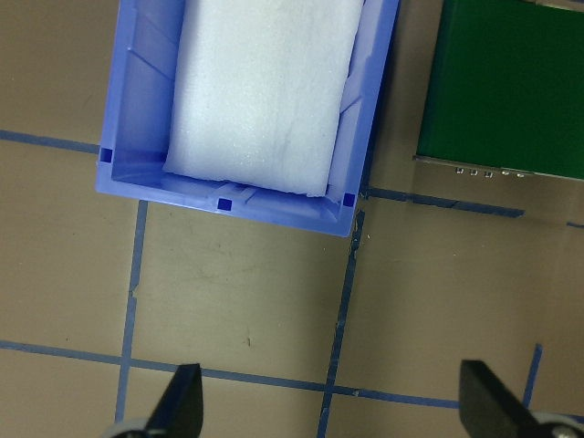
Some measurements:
From the end effector fingertips to the white foam it is 33.4 cm.
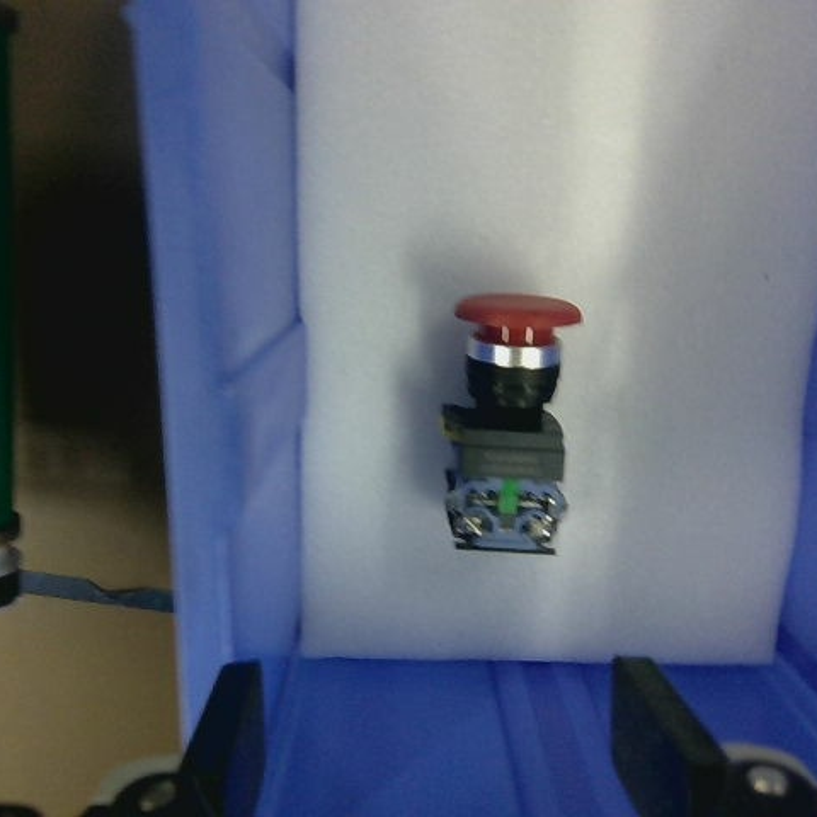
From the end effector fingertips to the blue bin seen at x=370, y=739 it is 10.9 cm.
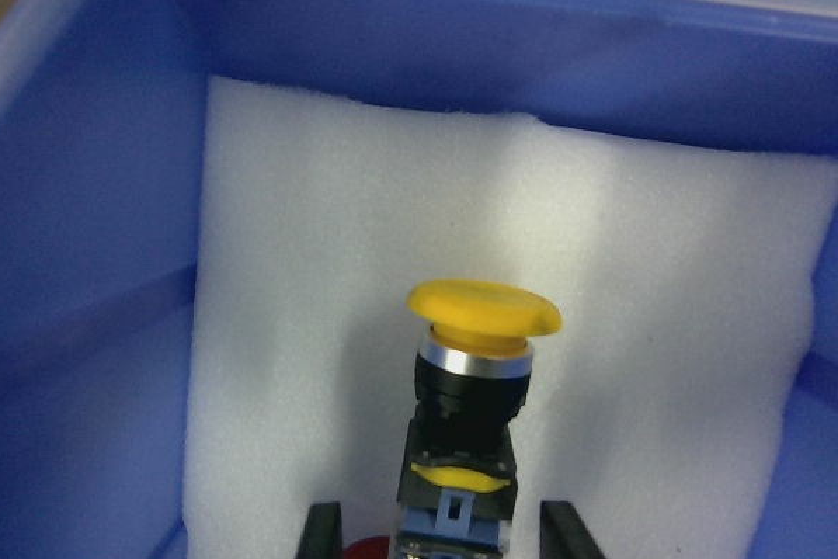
From the end effector fingertips to the blue bin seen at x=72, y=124 it is 12.2 cm.
